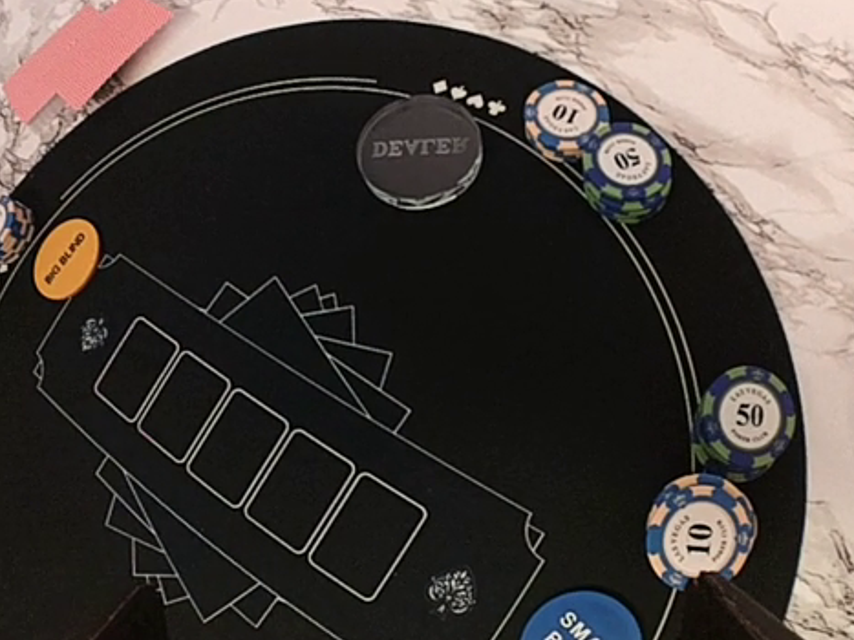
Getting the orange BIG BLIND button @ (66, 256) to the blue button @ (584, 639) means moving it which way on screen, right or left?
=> Right
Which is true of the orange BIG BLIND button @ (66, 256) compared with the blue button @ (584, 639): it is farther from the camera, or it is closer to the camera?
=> Farther
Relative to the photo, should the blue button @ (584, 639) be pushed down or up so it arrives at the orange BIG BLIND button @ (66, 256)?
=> Up
